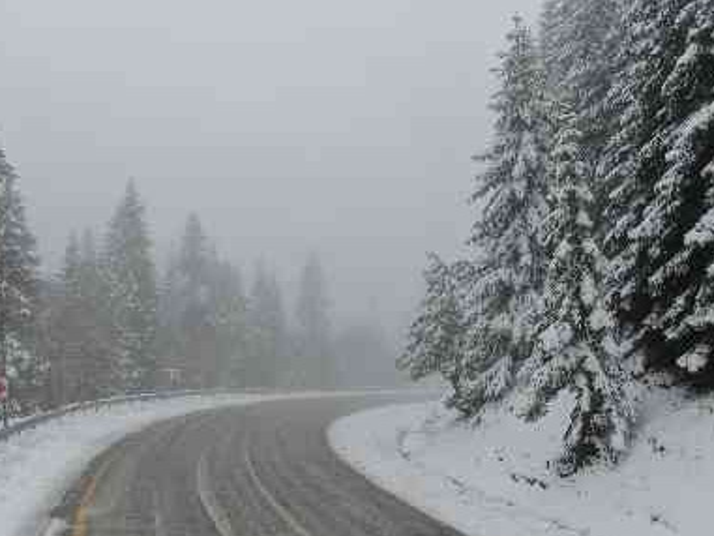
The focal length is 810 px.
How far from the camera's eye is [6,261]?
33686mm

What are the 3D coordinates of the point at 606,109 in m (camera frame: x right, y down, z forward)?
(7.43, -4.74, 24.98)

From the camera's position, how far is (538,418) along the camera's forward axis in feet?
61.1

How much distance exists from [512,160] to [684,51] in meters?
8.32

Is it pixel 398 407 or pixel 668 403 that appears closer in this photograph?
pixel 668 403

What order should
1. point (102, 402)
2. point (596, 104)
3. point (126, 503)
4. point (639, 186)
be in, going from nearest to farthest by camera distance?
point (126, 503) < point (639, 186) < point (596, 104) < point (102, 402)

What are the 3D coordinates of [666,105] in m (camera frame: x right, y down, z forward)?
(6.06, -3.19, 16.50)

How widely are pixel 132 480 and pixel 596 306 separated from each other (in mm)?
9602

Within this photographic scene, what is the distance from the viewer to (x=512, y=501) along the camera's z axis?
15.9 metres

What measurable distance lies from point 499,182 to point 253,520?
14384 mm

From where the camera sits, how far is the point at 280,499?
14683 mm

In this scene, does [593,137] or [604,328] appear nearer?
[604,328]

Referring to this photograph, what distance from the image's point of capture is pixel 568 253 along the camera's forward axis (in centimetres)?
1538

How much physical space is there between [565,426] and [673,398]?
113 inches

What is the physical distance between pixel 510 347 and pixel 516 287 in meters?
1.67

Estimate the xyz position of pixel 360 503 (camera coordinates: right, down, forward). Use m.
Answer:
(0.06, 4.39, 15.10)

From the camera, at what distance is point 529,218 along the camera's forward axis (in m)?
23.1

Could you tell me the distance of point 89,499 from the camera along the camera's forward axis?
13.8m

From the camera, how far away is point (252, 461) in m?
19.6

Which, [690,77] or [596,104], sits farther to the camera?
[596,104]

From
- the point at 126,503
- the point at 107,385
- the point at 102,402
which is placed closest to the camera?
the point at 126,503

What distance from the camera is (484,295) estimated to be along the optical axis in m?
23.3

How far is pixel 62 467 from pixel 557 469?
10609mm
